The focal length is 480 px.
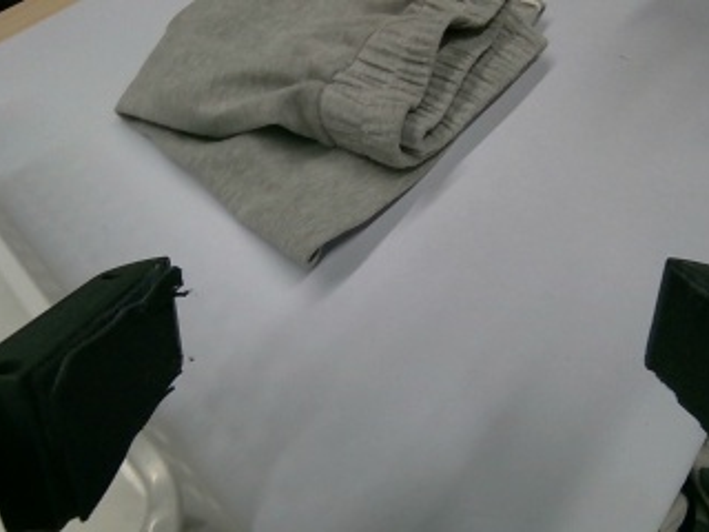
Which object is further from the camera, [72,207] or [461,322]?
[72,207]

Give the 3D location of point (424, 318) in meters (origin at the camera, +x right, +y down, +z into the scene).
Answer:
(0.030, 0.022, 0.202)

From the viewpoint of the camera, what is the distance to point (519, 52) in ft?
0.874

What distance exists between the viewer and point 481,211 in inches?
9.01

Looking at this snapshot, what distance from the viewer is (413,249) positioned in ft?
0.728

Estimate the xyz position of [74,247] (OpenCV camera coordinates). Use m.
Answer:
(-0.141, -0.009, 0.248)

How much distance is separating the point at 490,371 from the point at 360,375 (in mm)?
52

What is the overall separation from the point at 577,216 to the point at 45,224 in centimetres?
27.0

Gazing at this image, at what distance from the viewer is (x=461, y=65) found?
0.244 meters

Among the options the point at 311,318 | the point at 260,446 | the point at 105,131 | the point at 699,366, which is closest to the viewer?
the point at 699,366

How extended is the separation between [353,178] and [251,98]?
0.064m

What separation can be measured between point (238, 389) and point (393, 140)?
0.124 m

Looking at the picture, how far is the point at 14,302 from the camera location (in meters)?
0.233

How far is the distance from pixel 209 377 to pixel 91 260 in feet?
0.312

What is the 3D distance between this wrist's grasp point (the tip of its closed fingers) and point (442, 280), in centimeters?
10.1

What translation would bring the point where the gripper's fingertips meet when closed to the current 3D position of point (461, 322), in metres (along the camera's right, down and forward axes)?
(0.030, 0.016, 0.086)

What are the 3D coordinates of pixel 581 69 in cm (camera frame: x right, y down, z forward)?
(13.5, -11.6, 27.7)

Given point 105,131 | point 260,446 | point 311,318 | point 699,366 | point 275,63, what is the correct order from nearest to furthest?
1. point 699,366
2. point 260,446
3. point 311,318
4. point 275,63
5. point 105,131

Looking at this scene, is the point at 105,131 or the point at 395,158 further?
the point at 105,131

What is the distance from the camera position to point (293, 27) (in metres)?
0.313

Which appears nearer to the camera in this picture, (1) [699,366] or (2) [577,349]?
(1) [699,366]

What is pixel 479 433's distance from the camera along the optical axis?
0.572ft

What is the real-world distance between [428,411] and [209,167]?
164mm

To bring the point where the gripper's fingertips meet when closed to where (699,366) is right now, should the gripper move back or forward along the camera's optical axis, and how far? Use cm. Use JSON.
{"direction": "back", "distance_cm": 3.8}

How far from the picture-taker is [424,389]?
0.610 feet

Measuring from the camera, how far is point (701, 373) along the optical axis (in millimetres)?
75

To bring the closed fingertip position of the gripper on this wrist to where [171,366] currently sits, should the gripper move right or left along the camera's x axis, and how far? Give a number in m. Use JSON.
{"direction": "left", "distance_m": 0.047}
